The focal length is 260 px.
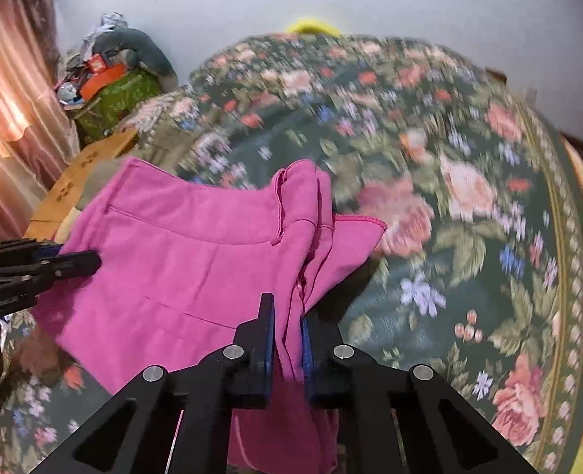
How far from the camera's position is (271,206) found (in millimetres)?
163

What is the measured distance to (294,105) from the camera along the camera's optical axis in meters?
0.231

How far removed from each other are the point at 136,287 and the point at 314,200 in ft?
0.431

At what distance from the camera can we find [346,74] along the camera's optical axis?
36.2cm

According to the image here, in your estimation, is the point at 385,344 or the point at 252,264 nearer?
the point at 385,344

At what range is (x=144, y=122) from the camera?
72.9 centimetres

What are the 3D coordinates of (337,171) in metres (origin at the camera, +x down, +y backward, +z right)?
(-0.050, -0.190, 0.035)

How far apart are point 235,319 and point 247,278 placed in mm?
25

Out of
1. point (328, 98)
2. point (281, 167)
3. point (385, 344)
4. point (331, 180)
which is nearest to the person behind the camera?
point (385, 344)

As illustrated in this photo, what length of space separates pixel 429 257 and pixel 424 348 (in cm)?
5.6

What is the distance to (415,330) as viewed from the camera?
123 millimetres

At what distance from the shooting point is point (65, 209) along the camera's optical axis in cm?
45.6

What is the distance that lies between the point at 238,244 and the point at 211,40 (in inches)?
58.71

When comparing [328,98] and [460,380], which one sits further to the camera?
[328,98]

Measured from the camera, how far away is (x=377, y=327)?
0.429ft

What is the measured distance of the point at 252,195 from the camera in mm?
173

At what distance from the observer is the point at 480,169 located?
0.173 metres

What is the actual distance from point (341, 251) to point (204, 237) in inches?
3.57

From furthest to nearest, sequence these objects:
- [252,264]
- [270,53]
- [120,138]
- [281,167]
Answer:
[120,138]
[270,53]
[281,167]
[252,264]

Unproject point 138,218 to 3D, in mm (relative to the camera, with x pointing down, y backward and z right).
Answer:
(-14, -172, -117)

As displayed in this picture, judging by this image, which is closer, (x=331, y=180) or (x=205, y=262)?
(x=205, y=262)

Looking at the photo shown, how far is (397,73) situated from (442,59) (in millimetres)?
83

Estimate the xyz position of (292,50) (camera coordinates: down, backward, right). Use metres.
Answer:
(-0.399, -0.447, 0.005)
